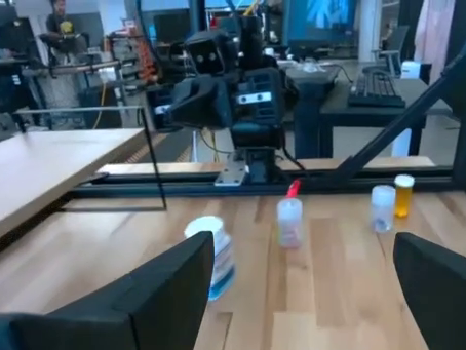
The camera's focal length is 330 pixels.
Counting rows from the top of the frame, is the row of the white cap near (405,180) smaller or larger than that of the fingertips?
Smaller
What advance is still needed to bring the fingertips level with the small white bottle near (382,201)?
About 0.329 metres
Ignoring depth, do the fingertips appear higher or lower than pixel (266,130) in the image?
Lower
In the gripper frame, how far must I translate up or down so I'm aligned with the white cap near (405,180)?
Down 0.103 metres
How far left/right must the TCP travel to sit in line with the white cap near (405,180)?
Right 0.184 metres
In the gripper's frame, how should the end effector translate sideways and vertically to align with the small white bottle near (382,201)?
Right 0.137 metres and down 0.119 metres
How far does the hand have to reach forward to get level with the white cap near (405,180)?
About 0.373 metres
